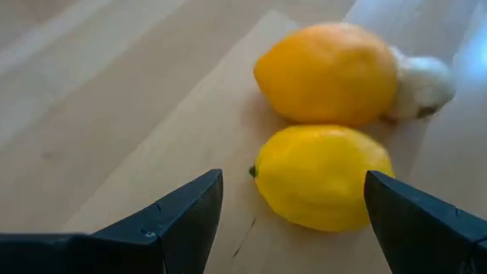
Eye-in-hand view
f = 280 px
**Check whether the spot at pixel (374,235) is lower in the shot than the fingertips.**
Yes.

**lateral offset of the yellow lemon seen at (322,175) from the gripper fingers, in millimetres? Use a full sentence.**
Measured left/right from the fingertips, the yellow lemon seen at (322,175) sits 15 millimetres to the right.

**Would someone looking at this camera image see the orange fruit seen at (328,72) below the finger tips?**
No.

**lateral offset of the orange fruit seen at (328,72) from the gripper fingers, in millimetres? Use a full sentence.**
Measured left/right from the fingertips, the orange fruit seen at (328,72) sits 21 millimetres to the right.

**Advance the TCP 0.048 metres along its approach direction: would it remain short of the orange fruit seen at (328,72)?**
No.

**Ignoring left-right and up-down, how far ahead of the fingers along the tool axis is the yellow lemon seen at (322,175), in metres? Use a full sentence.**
The along-axis distance from the fingertips to the yellow lemon seen at (322,175) works out to 0.006 metres.

